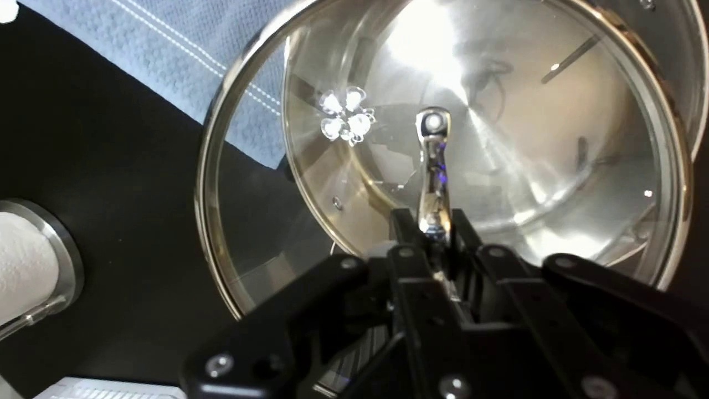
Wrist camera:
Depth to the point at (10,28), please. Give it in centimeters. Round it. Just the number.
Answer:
44
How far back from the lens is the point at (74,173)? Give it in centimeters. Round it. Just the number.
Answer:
48
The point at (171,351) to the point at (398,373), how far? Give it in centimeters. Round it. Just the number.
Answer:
55
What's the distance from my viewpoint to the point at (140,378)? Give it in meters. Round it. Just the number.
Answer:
0.57
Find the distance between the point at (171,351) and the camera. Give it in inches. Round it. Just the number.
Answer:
21
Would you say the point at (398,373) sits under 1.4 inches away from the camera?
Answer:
nope
